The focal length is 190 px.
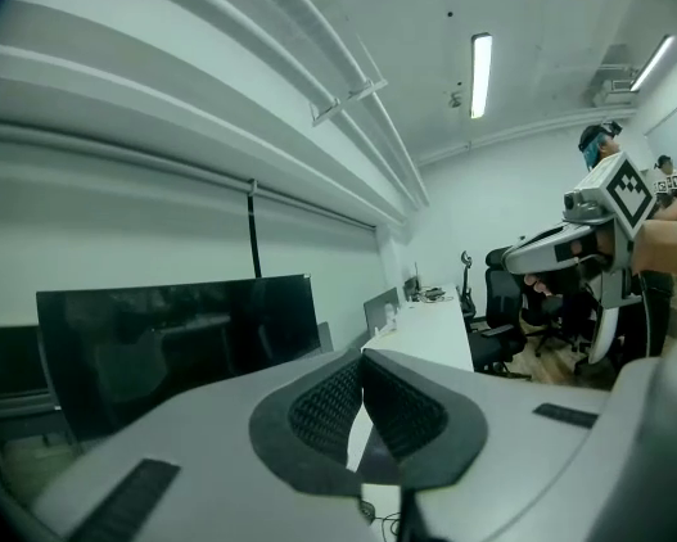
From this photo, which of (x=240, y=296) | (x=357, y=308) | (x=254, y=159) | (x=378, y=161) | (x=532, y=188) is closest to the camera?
(x=240, y=296)

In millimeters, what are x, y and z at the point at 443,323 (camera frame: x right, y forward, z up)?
(715, 1211, -372)

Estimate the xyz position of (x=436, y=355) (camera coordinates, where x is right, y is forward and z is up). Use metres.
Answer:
(0.446, 0.812, -0.403)

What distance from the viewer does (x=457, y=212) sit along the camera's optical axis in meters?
2.563

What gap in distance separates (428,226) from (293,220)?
93.00 inches

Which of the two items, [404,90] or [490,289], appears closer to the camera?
[490,289]

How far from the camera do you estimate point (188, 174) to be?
70.2 centimetres

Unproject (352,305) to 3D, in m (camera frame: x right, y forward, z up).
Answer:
(0.117, 1.635, -0.290)

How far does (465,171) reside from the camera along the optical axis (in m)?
2.437

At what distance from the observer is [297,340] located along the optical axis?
543 mm

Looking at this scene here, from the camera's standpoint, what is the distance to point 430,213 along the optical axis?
2.794m

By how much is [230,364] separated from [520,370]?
219.1cm

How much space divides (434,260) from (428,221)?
24.79 inches

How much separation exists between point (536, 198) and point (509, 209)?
0.486 meters

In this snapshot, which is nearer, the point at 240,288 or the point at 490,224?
the point at 240,288

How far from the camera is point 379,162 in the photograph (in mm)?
1365

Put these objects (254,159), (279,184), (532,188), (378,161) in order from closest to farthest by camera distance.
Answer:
(254,159) → (279,184) → (378,161) → (532,188)

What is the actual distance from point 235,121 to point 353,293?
1.470m

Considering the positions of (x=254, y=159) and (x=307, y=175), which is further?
(x=307, y=175)

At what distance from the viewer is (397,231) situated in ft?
8.905

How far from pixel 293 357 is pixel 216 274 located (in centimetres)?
53.7

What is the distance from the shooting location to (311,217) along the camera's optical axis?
1421 millimetres

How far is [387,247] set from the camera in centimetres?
237.0
